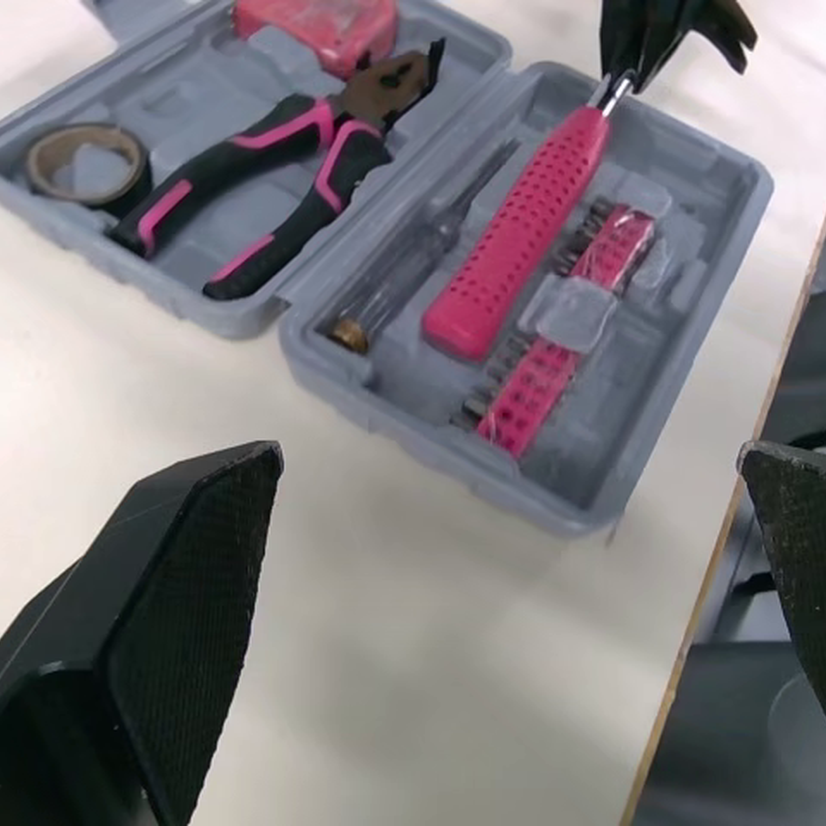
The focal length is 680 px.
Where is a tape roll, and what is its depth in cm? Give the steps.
Position in the image: (50, 154)
Endpoints: (32, 146), (152, 182)
Apparent size = sqrt((152 - 32)^2 + (182 - 146)^2) = 125 px
True size ≈ 4.3 cm
Distance from the camera = focal length * true size / apparent size = 680 * 4.3 / 125 = 23.4 cm
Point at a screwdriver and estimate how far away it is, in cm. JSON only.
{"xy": [394, 276], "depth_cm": 23.6}
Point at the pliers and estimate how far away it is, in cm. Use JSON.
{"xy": [350, 121], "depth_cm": 26.7}
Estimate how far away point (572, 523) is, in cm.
19.2
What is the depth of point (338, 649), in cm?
17.6
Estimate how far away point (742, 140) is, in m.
0.328
